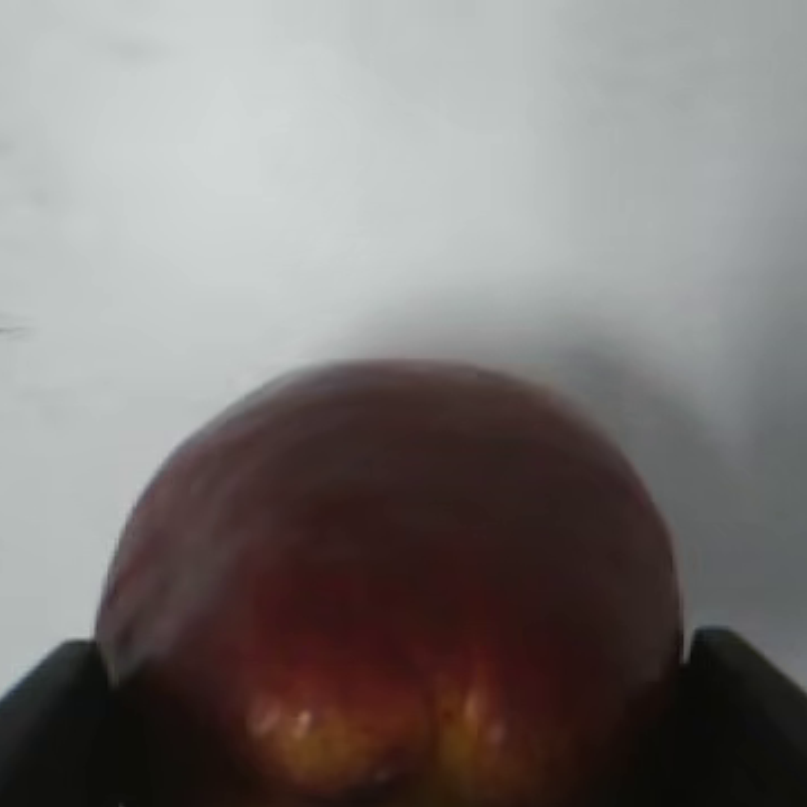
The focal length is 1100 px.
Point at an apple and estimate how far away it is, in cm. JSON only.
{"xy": [393, 633], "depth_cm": 9.8}
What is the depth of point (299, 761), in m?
0.095
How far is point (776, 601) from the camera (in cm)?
19.8
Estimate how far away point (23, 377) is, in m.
0.195
